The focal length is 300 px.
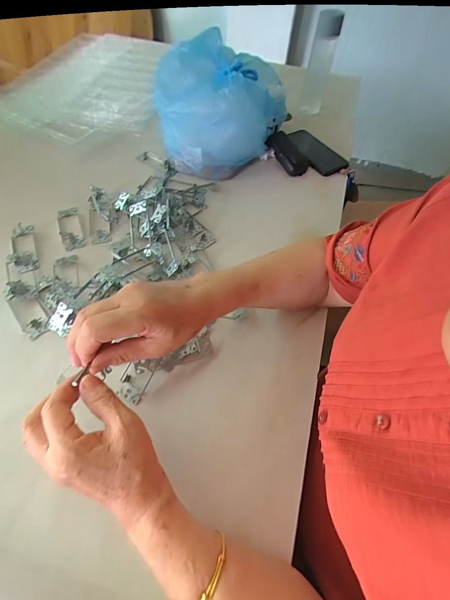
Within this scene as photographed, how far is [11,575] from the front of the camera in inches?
10.67

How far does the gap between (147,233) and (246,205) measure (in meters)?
0.206

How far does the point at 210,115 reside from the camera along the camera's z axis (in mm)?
576

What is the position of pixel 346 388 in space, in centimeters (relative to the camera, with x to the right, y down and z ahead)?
(11.5, 8.4, 28.3)

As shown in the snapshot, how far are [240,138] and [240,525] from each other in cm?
63.4

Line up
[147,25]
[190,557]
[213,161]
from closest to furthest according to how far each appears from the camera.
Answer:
[190,557] → [213,161] → [147,25]

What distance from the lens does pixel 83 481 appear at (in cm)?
24.1

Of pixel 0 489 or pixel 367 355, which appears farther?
pixel 0 489

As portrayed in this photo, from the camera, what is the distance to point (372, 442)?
0.242m

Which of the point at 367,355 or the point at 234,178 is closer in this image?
the point at 367,355

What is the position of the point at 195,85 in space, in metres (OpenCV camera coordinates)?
(-0.059, -0.422, 0.592)

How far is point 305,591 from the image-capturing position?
0.271 metres

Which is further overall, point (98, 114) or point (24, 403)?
point (98, 114)

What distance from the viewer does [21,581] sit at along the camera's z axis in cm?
26.9

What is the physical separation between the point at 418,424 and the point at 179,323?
21.5 cm

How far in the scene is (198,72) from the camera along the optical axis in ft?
1.982

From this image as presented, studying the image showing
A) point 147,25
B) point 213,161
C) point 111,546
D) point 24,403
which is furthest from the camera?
point 147,25

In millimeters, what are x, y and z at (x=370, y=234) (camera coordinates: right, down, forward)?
(160, -72, 330)

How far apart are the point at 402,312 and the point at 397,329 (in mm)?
15

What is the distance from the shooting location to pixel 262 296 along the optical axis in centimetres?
37.5

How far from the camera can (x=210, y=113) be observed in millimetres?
573

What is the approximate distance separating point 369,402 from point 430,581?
118 mm

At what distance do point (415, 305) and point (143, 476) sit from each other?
10.59 inches
